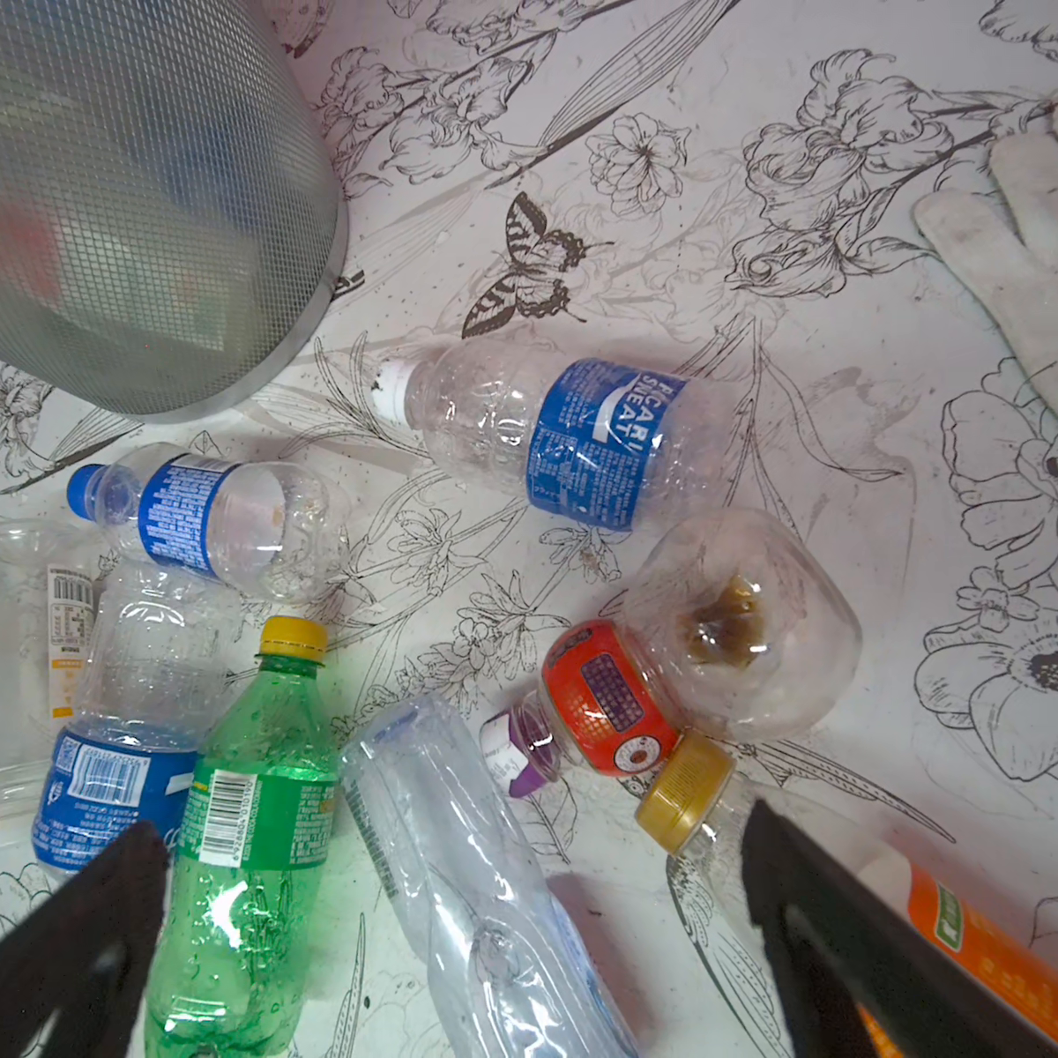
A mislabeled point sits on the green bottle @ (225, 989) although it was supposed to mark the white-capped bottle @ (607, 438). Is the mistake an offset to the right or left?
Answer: Left
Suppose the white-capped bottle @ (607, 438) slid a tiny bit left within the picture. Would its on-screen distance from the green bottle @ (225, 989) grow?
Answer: No
